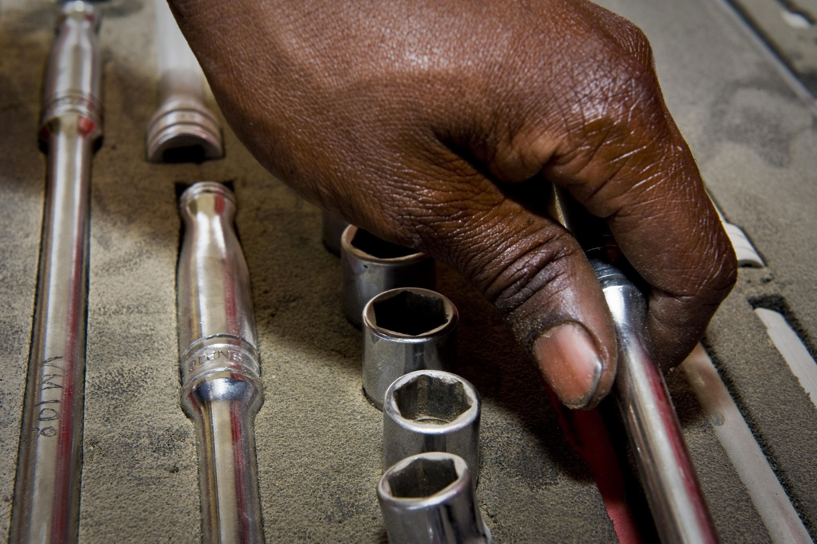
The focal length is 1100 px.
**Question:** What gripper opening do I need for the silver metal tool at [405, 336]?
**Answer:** 2.7 cm.

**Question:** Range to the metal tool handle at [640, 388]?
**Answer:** 24.8 cm.

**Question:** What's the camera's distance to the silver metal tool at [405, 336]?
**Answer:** 27.2 cm.

